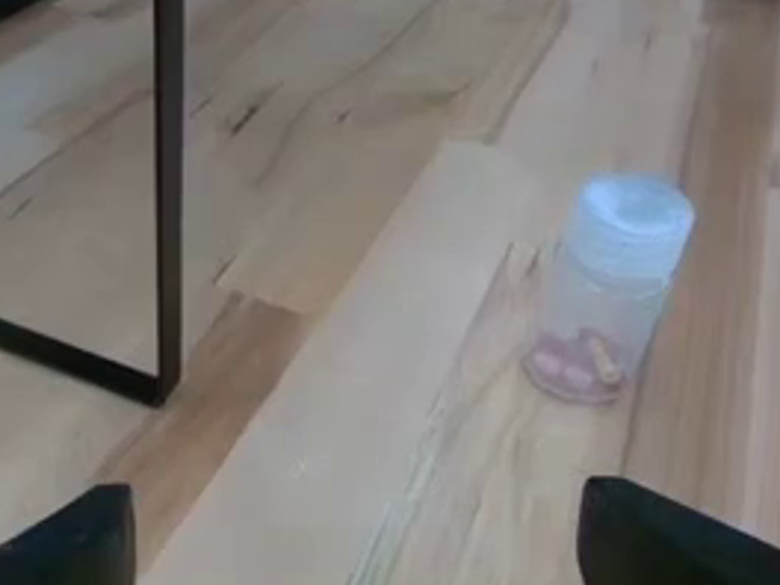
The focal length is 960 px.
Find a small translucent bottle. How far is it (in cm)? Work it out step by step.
Location: (630, 217)
Opposite edges: (560, 397), (648, 178)
Size in pixels = sqrt((648 - 560)^2 + (397 - 178)^2) = 236 px
Physical size: about 6.8 cm
Depth = focal length * physical size / size in pixels = 960 * 6.8 / 236 = 27.7 cm
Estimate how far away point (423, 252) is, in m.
0.345
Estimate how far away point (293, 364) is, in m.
0.291
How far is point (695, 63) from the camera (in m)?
0.501
